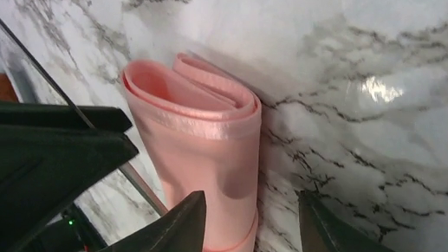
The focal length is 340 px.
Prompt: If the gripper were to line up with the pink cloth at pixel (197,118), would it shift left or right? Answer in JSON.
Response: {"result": "left"}

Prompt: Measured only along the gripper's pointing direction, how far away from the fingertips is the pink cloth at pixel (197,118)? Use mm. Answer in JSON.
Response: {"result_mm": 17}

